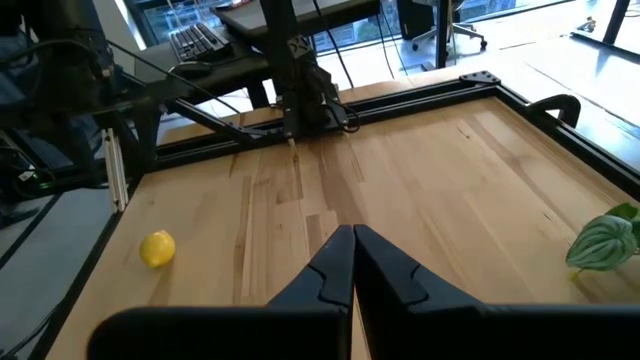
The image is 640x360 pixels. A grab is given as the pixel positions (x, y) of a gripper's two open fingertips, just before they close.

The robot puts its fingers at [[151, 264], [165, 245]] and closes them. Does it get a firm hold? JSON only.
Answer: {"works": false, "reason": "too_narrow"}

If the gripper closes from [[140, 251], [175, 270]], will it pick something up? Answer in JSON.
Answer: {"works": true}

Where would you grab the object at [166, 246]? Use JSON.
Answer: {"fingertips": [[137, 279], [177, 233]]}

